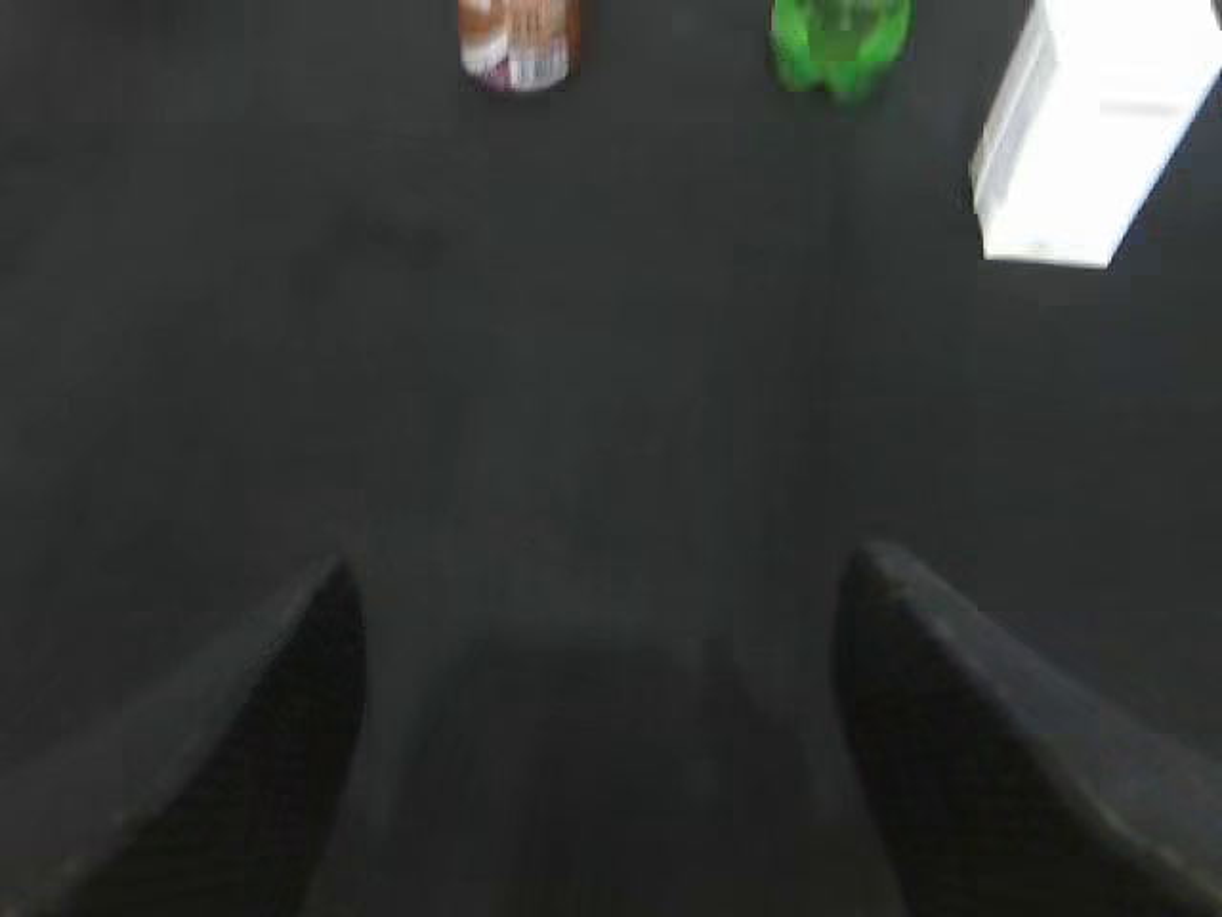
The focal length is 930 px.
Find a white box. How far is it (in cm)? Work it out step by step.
Location: (1098, 125)
Edge pixels: (999, 90), (1169, 159)
Apparent span = √((1169 - 999)² + (159 - 90)²) = 183 px
Physical span ≈ 6.3 cm
Distance = focal length × physical span / apparent span = 930 × 6.3 / 183 = 32.0 cm
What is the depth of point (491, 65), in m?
0.413
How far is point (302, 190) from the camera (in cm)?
37.7
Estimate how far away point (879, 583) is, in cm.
10.2
